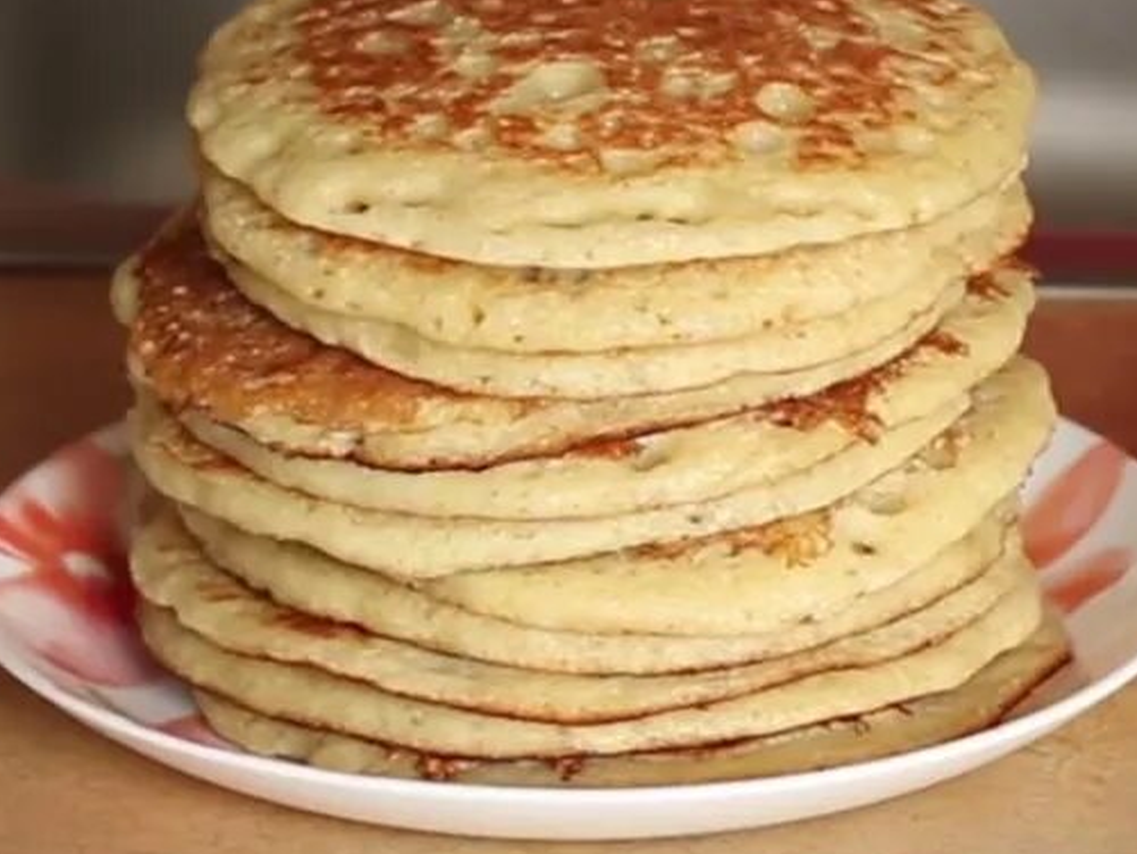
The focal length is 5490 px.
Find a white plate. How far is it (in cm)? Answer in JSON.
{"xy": [144, 709], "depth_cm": 87.9}
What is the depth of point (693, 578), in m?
0.832
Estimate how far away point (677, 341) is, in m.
0.820
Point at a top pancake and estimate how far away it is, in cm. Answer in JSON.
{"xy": [613, 98], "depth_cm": 84.7}
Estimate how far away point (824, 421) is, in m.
0.837
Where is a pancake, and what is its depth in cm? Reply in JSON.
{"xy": [554, 539], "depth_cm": 82.5}
